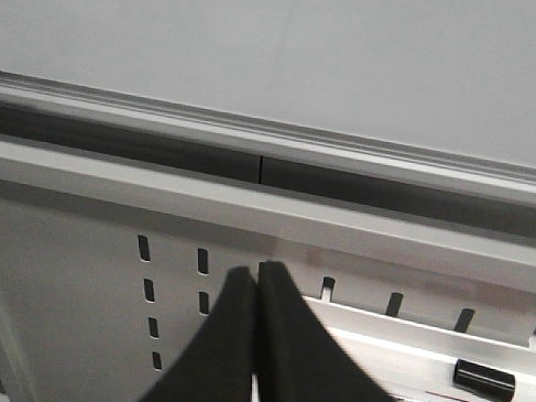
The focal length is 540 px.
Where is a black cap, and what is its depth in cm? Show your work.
Pixel: (493, 384)
Edge pixels: (480, 395), (488, 367)
Span in the image = √((488 − 480)² + (395 − 367)²) = 29 px
Real span ≈ 1.7 cm
Depth = focal length × real span ÷ span in the image = 540 × 1.7 ÷ 29 = 31.7 cm
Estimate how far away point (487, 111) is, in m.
0.237
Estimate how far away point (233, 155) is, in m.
0.286
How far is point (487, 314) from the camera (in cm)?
31.9
